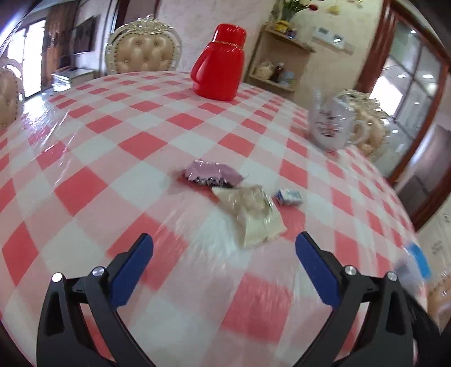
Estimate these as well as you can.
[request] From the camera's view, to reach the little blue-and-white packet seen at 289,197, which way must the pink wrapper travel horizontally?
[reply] right
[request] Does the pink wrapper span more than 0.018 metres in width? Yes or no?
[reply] yes
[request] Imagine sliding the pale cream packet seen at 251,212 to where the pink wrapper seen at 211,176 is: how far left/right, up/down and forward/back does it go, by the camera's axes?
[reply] left by 0.042 metres, up by 0.038 metres, forward by 0.017 metres
